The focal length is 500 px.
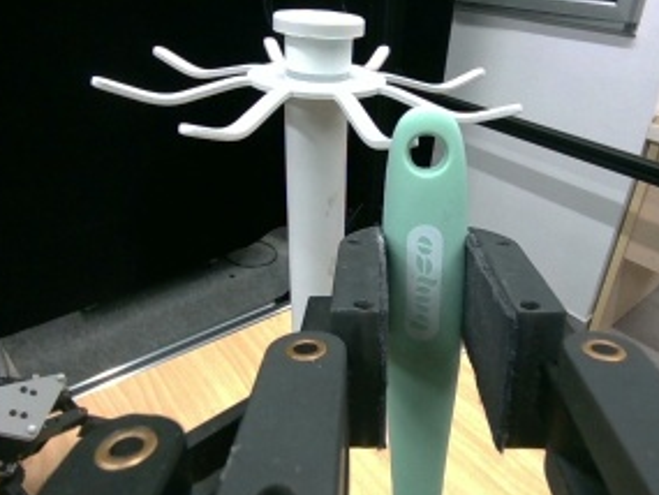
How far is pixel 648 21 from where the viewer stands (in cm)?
114.8

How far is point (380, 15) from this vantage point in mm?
1329

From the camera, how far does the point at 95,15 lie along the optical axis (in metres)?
1.11

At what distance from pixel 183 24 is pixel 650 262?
1.42m

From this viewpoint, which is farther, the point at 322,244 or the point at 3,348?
the point at 3,348

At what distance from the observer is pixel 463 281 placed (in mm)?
106

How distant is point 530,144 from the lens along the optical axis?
1528 millimetres

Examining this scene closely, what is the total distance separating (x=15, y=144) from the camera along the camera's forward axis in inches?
44.50

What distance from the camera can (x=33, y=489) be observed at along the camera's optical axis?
486 mm

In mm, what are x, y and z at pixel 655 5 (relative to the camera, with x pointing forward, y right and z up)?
(1126, 789, 586)

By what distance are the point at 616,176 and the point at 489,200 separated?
1.508 ft

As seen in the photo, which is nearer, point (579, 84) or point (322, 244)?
point (322, 244)

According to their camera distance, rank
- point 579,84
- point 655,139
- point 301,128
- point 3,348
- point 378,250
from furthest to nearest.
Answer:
point 3,348 → point 579,84 → point 655,139 → point 301,128 → point 378,250

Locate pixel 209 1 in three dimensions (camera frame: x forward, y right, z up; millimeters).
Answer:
(1262, -294, 610)

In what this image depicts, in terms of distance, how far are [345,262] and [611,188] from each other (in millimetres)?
1509

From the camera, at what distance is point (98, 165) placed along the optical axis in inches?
50.11

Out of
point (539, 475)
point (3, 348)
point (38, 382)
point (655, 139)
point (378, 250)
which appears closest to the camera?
point (378, 250)

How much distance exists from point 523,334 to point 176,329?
1573mm

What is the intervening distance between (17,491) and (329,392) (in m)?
0.44

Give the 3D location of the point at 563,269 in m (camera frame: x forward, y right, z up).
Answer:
(1.569, 0.763, -0.072)

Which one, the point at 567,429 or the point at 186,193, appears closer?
the point at 567,429

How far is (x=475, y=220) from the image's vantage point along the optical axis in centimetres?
180.9

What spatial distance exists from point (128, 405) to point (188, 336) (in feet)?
3.19
